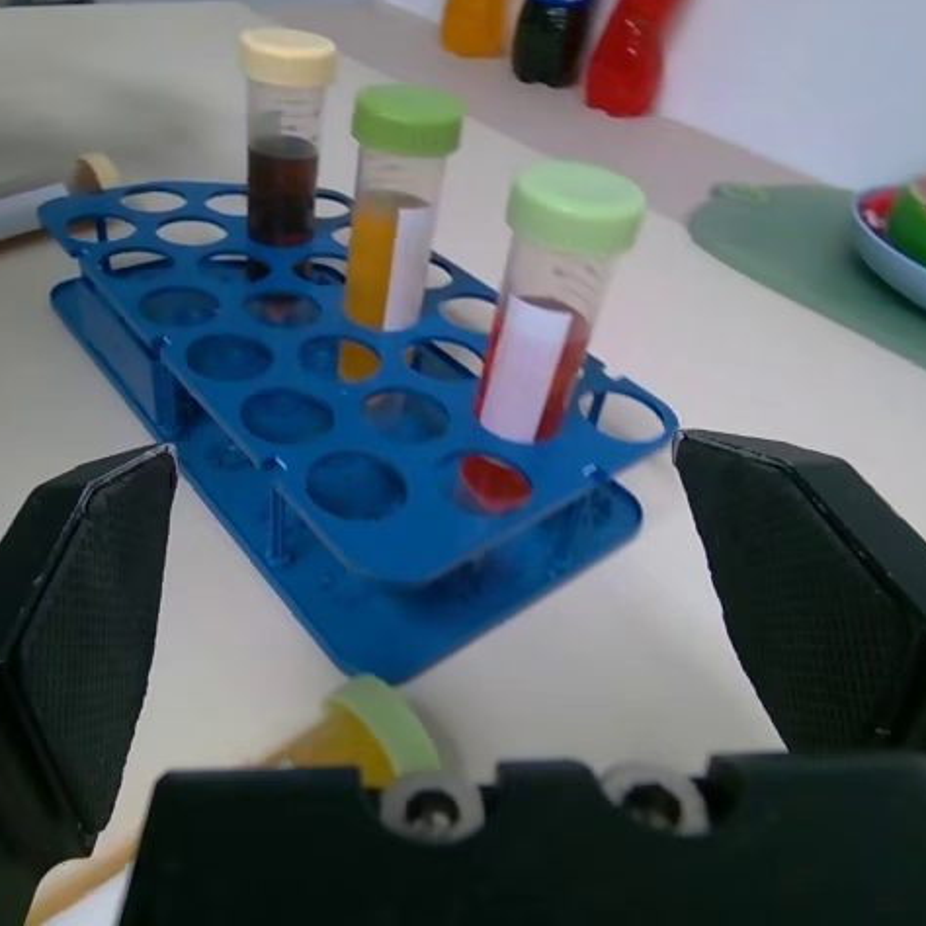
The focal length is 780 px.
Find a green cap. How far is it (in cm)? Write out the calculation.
Position in the image: (399, 116)
Edges: (356, 111), (462, 128)
Apparent size = √((462 - 356)² + (128 - 111)²) = 107 px
True size ≈ 3.2 cm
Depth = focal length · true size / apparent size = 780 · 3.2 / 107 = 23.3 cm
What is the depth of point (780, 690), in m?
0.080
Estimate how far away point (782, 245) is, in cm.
49.1
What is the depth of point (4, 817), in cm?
6.3
